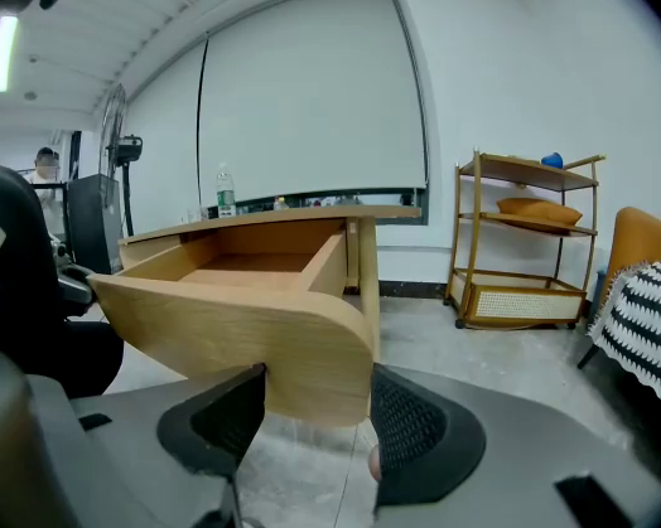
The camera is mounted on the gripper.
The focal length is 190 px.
depth of pixel (295, 146): 1.2 m.
depth order pixel (152, 226) vs pixel (260, 150) - farther: Pixel (152, 226).
pixel (240, 185) range from camera: 1.3 m.
pixel (242, 137) to pixel (404, 324) depth separation: 0.5 m.
pixel (379, 170) z-depth: 1.1 m.
